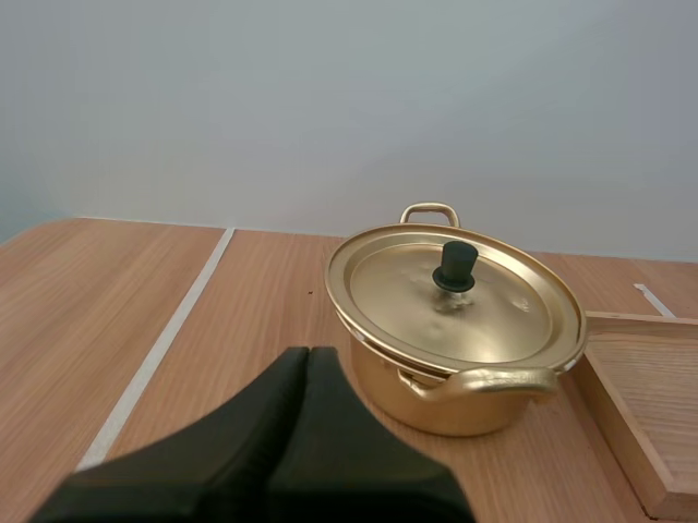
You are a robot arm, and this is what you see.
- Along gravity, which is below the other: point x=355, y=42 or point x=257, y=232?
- Point x=257, y=232.
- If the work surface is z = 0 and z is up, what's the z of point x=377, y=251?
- About 7.3 cm.
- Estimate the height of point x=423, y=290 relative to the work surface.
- About 7.7 cm.
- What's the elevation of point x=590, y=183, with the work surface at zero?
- About 8.7 cm.
